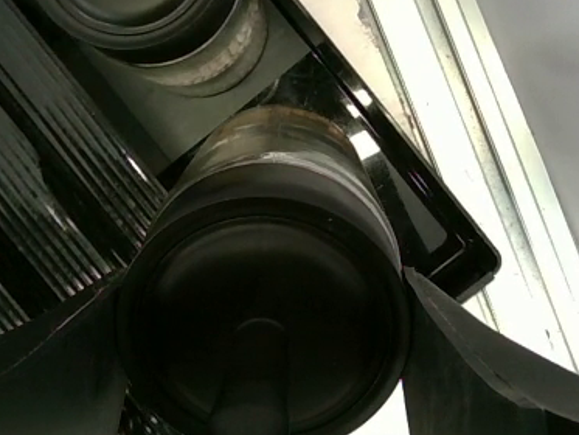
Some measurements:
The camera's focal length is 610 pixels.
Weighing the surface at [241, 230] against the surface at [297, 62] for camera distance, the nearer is the surface at [241, 230].
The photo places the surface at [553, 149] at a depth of 29.0 cm.
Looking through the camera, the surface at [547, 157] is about 30.0 cm away.
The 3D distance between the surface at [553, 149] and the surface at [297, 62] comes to 13.0 cm.
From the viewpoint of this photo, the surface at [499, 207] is 30.1 cm away.
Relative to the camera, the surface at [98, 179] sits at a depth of 28.3 cm.
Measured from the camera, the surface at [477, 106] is 30.3 cm away.
